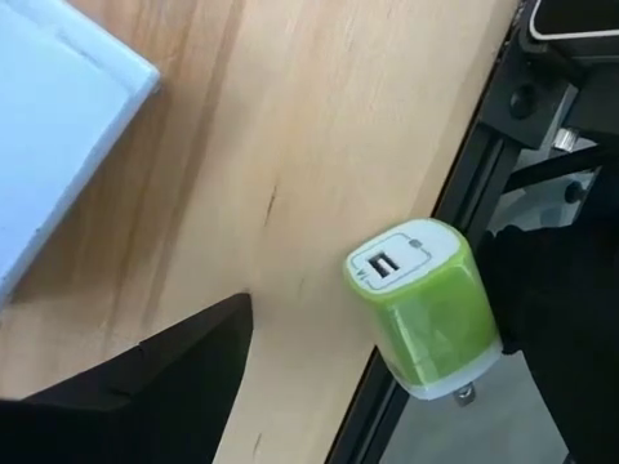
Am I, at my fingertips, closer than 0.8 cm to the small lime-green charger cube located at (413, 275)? no
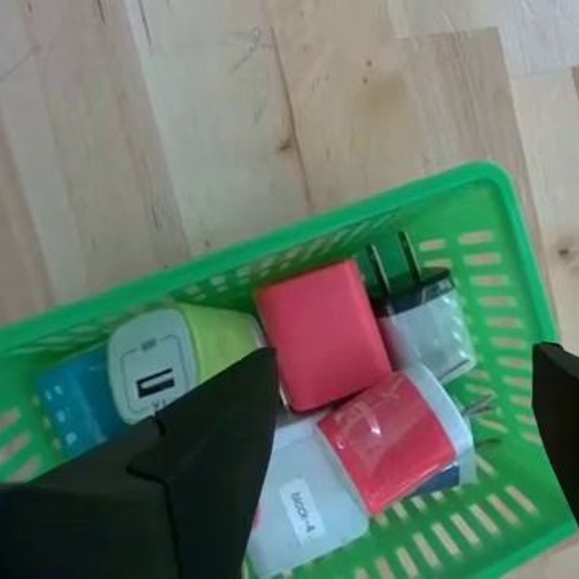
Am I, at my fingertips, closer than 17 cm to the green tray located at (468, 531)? yes
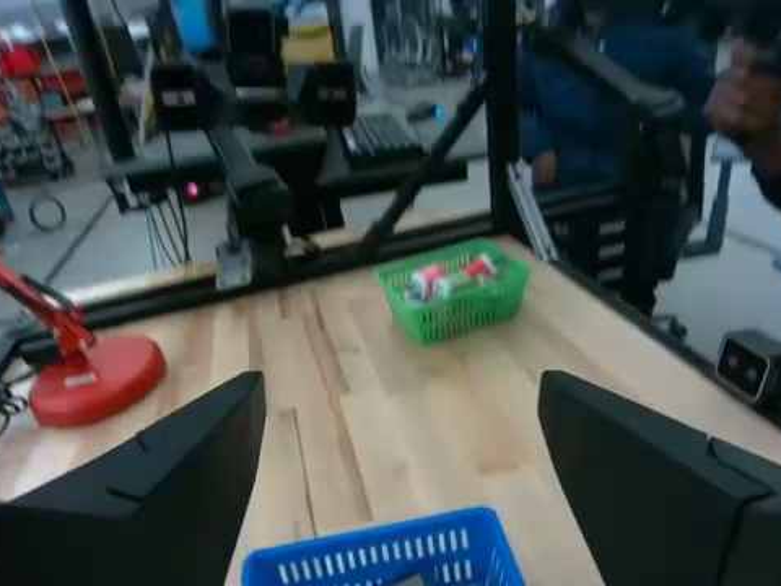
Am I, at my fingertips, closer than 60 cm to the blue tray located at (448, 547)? yes
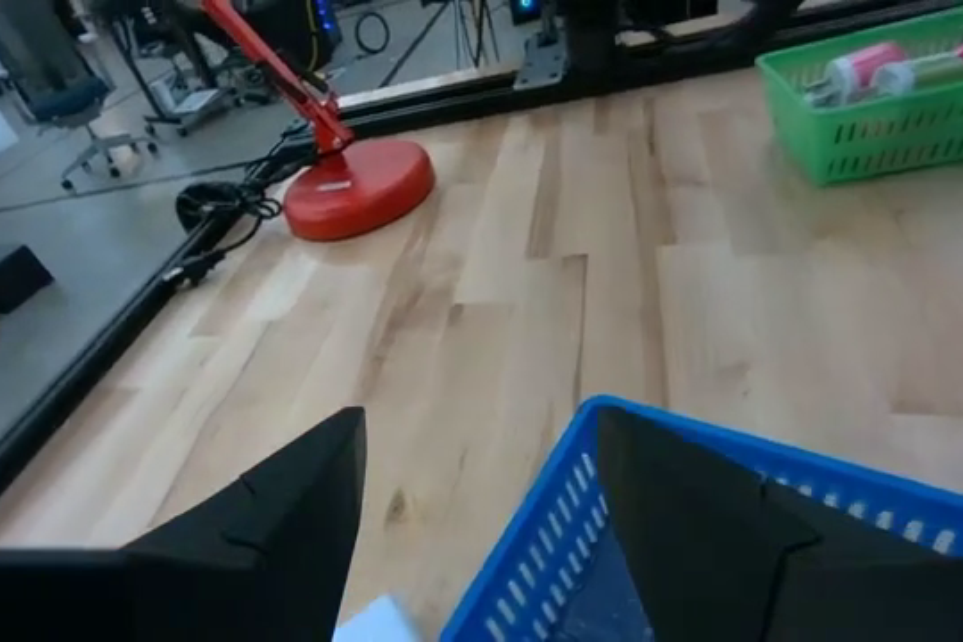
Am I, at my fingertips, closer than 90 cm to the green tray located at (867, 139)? yes
